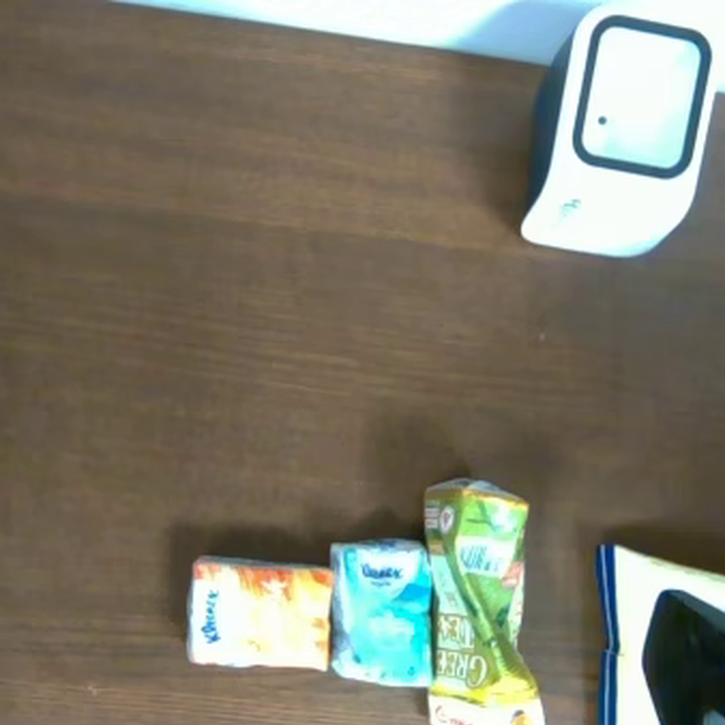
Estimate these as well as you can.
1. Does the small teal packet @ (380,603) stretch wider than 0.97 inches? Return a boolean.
true
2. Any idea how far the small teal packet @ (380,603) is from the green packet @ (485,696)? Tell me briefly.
Between the small teal packet @ (380,603) and the green packet @ (485,696), the distance is 2.7 inches.
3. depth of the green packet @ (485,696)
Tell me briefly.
The green packet @ (485,696) has a depth from the camera of 13.7 inches.
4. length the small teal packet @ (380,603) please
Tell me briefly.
At its longest, the small teal packet @ (380,603) measures roughly 2.9 inches.
